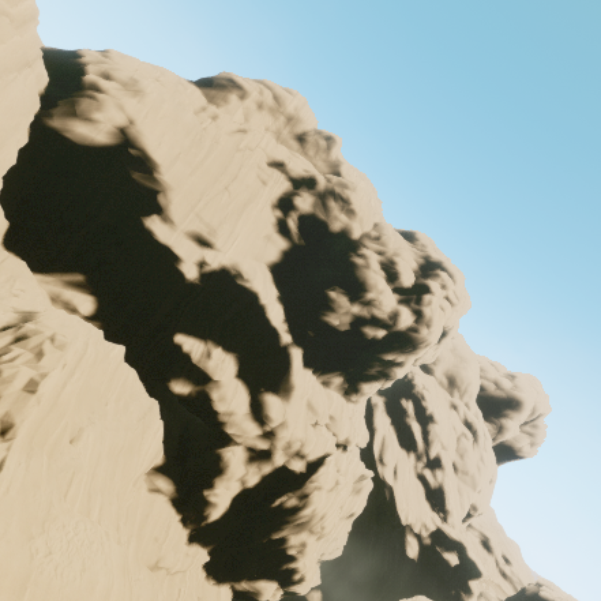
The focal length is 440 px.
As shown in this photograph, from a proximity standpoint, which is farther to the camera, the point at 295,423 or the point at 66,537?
the point at 295,423

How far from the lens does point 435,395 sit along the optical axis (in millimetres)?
61185

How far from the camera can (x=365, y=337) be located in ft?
121

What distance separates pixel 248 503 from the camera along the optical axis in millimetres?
31222

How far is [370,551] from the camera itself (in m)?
46.9

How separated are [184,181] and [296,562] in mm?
31501

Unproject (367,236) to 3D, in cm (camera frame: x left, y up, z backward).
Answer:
(-646, 592, -4248)

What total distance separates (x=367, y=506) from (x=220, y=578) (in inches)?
820

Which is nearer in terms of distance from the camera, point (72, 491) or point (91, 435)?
point (72, 491)

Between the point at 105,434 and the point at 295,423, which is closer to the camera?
the point at 105,434

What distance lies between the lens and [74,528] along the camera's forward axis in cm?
1612

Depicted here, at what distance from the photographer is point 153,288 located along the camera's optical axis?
32508 mm

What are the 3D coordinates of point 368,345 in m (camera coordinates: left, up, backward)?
(-5.96, -4.02, -37.41)

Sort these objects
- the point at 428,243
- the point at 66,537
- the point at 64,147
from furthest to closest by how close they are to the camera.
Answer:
the point at 428,243, the point at 64,147, the point at 66,537

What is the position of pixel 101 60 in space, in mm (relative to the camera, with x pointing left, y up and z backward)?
(14407, 17205, -34028)

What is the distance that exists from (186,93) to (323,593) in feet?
163

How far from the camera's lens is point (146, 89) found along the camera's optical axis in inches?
1292

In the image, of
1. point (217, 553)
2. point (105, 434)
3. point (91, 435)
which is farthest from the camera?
point (217, 553)

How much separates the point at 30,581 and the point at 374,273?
3154 centimetres

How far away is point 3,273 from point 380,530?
4514 centimetres

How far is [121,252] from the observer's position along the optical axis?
106 ft

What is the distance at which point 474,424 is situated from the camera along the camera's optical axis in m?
62.0

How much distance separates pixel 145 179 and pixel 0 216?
8.96 metres
